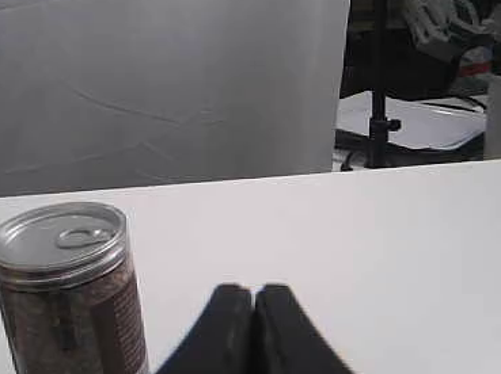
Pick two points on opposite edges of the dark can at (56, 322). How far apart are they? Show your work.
Actual size: about 7.3 cm
Opposite edges: (6, 335), (139, 302)
Size in pixels = sqrt((139 - 6)^2 + (335 - 302)^2) = 137 px
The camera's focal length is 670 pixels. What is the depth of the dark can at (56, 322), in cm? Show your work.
Depth = focal length * actual size / size in pixels = 670 * 7.3 / 137 = 35.7 cm
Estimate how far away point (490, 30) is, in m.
3.060
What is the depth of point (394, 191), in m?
0.669
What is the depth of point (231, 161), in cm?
107.4
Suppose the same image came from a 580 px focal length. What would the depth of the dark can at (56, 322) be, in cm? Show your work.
Depth = focal length * actual size / size in pixels = 580 * 7.3 / 137 = 30.9 cm
